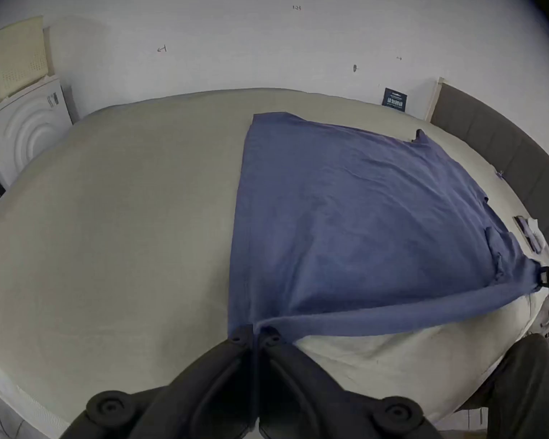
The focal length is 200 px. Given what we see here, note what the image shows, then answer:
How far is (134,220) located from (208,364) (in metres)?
0.221

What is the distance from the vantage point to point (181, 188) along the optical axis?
26.2cm

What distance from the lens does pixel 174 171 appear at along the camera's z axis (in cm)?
29.1

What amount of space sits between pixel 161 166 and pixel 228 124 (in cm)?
21.9

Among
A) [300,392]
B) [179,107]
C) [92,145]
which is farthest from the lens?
[179,107]

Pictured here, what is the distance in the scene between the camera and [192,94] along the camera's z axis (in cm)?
82.2

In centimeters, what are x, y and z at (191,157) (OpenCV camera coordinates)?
(-14.0, -11.0, 32.4)

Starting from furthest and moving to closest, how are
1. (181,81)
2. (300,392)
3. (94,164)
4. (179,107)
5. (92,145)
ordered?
(181,81) > (179,107) > (92,145) > (94,164) > (300,392)

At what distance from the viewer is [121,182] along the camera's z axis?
26.6 cm

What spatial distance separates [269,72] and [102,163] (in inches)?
34.93

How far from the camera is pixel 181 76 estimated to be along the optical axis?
2.627 ft

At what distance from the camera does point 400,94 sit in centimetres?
95.9

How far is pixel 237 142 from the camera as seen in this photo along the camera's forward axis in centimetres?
37.5

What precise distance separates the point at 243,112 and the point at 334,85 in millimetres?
711

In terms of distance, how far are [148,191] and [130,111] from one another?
0.723 m

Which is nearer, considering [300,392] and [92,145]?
[300,392]

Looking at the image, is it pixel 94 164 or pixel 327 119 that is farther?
pixel 327 119

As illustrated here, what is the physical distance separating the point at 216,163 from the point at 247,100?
1.637 ft

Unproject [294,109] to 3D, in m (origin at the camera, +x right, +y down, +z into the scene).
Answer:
(0.066, -0.348, 0.591)

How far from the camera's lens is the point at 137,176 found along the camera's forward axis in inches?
10.94

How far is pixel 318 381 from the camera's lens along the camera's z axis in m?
0.057

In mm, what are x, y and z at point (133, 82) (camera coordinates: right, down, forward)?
(-711, -754, 751)

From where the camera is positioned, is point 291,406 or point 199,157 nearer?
point 291,406
